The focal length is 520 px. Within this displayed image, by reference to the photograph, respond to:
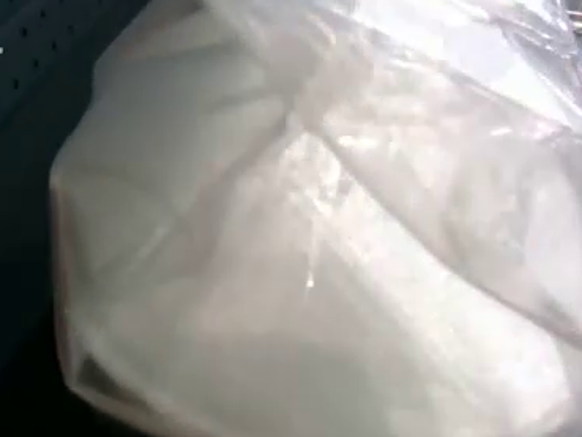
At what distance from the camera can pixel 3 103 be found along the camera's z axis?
0.355 metres

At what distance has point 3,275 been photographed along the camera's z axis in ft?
0.904

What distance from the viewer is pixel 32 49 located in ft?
1.220

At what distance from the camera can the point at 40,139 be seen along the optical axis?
0.341m

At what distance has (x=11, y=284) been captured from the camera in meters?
0.273

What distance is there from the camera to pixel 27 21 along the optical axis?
0.363 m
